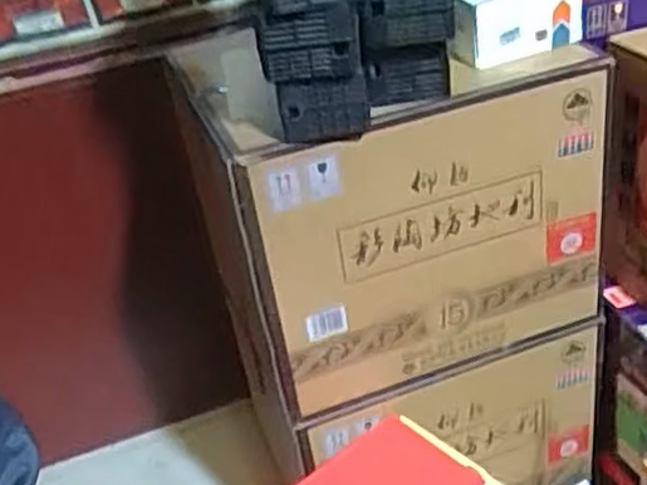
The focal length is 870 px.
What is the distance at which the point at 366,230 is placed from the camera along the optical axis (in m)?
0.838

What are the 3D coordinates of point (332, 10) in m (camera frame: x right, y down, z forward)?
(0.009, -0.181, 0.698)

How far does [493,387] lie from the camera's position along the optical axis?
0.992 meters

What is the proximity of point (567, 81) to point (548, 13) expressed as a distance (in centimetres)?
7.4

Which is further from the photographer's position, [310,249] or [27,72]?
[27,72]

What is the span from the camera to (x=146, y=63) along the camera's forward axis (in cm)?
108.3

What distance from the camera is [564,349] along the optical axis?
997mm

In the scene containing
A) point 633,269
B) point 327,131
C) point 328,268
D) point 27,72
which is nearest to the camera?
point 327,131

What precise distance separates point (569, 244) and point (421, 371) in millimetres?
211

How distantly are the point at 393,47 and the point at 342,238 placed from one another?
186 millimetres

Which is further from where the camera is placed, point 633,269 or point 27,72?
point 27,72

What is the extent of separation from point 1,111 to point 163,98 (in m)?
0.213

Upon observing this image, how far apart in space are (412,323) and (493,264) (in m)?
0.105

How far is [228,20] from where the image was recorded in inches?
44.37

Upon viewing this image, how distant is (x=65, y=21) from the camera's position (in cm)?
109.3

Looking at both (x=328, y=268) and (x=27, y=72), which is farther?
(x=27, y=72)

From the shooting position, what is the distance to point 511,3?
2.736 feet

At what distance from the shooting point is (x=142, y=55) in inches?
42.52

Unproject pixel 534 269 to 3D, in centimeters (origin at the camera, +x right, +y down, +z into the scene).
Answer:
(22.8, 2.9, 91.9)

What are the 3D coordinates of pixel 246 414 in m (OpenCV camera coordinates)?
(-0.117, 0.269, 1.359)

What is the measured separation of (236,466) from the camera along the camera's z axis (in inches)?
51.90

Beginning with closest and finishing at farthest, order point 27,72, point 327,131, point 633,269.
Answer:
point 327,131 → point 633,269 → point 27,72

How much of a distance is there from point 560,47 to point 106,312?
739 mm
